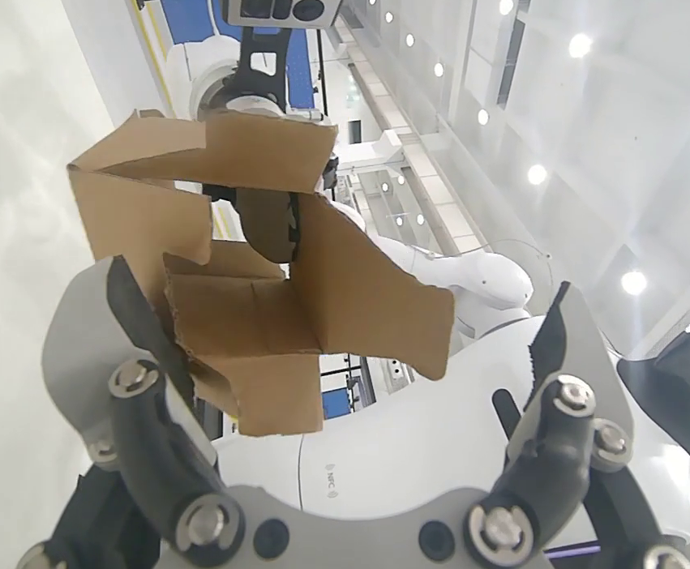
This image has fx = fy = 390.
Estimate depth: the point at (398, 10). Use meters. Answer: About 6.48 metres.
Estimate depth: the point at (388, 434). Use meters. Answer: About 0.49 metres.
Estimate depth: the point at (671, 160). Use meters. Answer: About 3.36 metres.
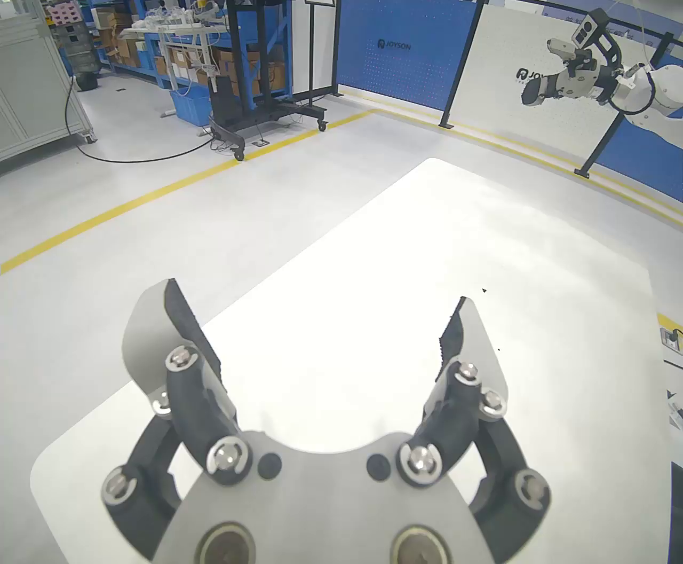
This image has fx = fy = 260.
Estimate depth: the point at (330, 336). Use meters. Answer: About 0.34 metres.
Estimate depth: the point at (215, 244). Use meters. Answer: About 1.31 metres.
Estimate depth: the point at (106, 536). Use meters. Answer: About 0.19 metres.
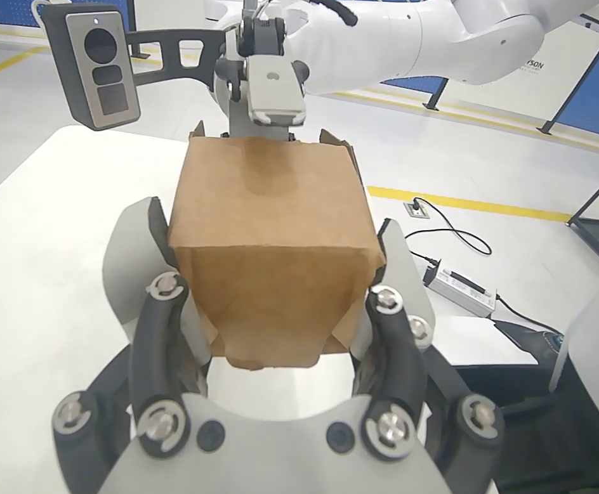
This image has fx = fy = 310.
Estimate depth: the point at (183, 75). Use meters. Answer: About 0.22 metres.
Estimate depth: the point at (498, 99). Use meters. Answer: About 3.14 metres.
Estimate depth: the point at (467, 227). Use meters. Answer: About 1.74 metres.
